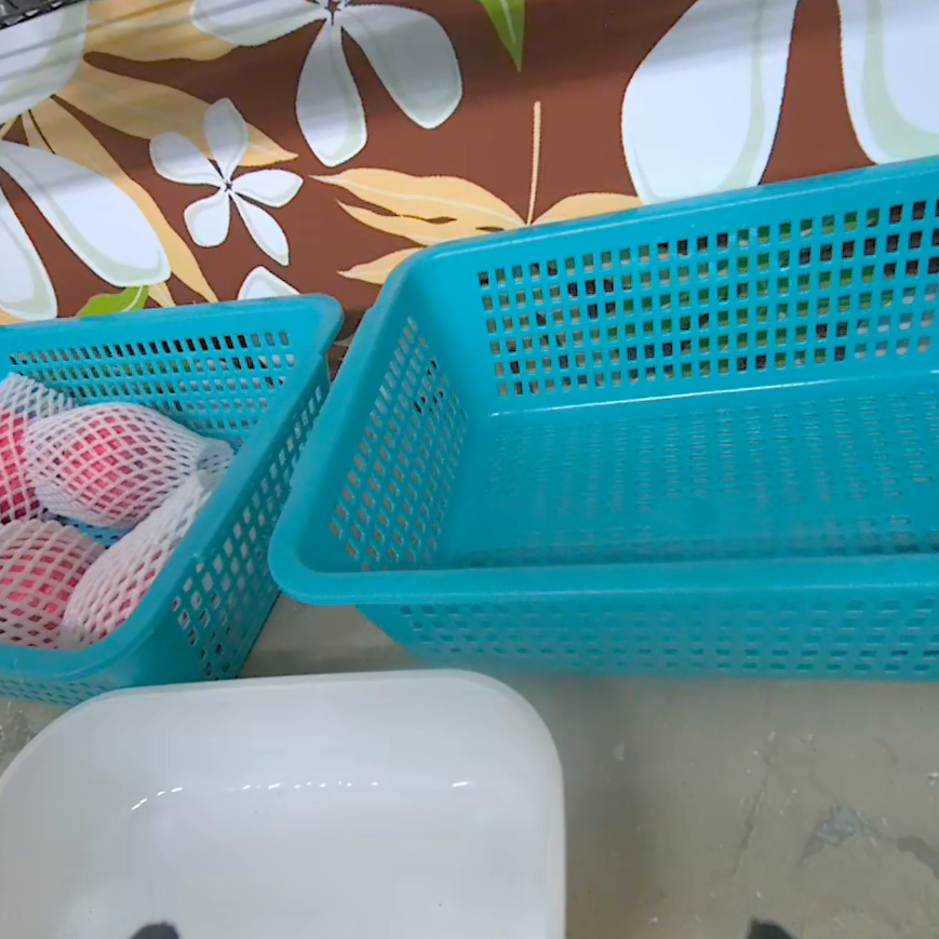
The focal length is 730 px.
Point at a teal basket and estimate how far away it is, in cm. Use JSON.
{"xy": [887, 421], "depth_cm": 40.1}
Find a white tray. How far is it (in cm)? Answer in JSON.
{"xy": [319, 817], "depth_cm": 33.4}
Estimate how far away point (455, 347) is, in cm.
46.5
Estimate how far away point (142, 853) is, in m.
0.347
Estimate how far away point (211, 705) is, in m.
0.322
